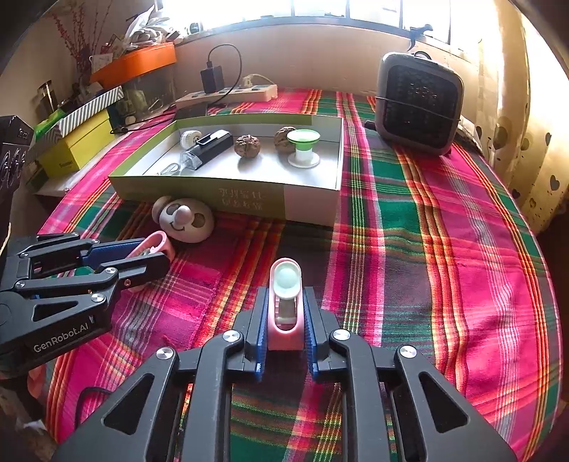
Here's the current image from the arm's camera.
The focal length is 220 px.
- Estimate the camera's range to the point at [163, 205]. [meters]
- 0.160 m
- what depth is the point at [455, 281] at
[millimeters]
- 125 mm
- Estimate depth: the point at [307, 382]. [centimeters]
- 9.6 cm
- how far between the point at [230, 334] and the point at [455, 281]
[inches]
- 6.2 in
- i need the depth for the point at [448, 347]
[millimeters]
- 96 mm
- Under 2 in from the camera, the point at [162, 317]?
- no
